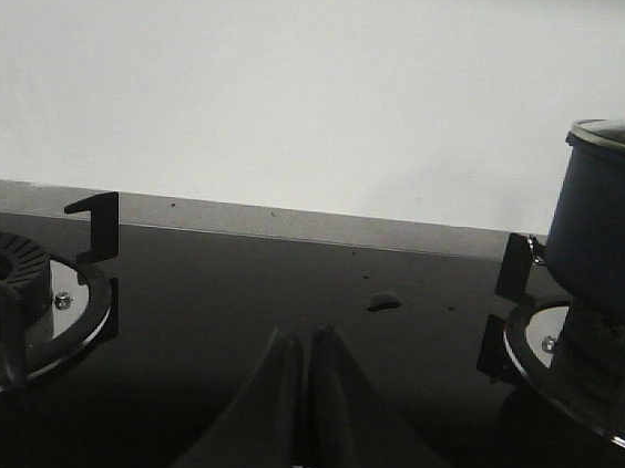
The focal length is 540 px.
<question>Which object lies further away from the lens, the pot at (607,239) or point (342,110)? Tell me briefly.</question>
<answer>Probably point (342,110).</answer>
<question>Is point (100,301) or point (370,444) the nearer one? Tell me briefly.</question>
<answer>Pretty sure it's point (370,444).</answer>
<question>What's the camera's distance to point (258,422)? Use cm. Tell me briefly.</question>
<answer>Close to 7.8 centimeters.</answer>
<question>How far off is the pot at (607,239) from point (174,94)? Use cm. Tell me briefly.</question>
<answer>I get 40.5 centimeters.</answer>
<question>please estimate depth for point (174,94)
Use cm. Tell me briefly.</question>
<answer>Somewhere near 53.3 centimeters.</answer>
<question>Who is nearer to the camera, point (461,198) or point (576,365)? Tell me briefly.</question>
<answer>The nearer one is point (576,365).</answer>
